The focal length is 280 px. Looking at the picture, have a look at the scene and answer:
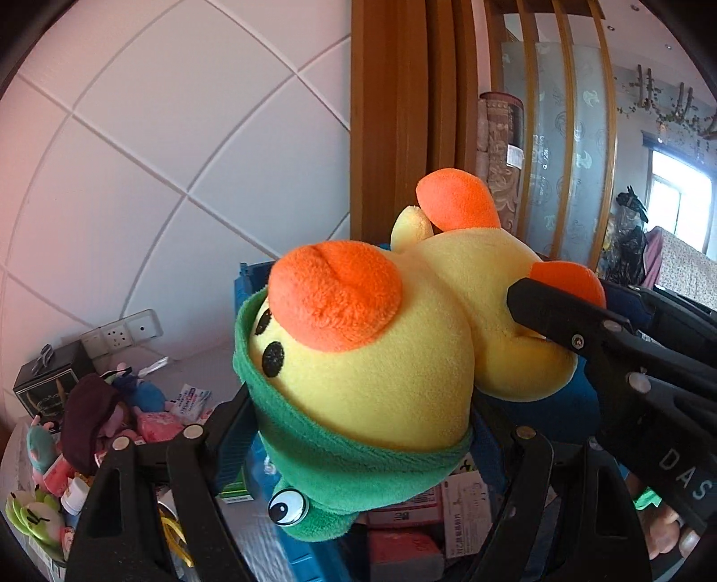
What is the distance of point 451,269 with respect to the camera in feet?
0.350

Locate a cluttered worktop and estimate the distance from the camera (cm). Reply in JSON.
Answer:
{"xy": [192, 363], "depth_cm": 63.2}

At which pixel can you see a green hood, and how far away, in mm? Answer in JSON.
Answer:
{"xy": [358, 466], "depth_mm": 77}

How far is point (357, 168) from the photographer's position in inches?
25.19

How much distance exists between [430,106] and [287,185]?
0.482 metres

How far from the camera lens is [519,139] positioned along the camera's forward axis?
840 mm

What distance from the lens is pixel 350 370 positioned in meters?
0.080

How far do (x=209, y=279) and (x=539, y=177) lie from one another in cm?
138.5

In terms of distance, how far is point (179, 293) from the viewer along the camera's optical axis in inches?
23.05

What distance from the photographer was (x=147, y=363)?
0.581 m

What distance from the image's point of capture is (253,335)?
3.99 inches

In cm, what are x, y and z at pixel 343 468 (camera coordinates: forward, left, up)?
(7.8, 0.4, -5.4)

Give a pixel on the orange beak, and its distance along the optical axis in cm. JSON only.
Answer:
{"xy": [334, 295], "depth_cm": 7.8}

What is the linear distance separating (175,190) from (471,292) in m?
0.642

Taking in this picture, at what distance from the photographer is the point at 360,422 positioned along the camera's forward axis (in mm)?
76

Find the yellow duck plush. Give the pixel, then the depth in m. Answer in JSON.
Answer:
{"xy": [403, 358], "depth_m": 0.081}

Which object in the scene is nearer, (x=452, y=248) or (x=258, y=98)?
(x=452, y=248)

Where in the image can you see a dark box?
(45,384)

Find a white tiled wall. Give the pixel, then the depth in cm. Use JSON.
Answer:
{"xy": [156, 156], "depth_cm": 42.1}

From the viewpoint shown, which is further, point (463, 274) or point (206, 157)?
point (206, 157)

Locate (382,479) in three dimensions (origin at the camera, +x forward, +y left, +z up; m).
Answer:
(0.078, -0.009, -0.059)

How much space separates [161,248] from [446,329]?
66.1 cm

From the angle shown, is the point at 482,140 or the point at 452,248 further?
the point at 482,140
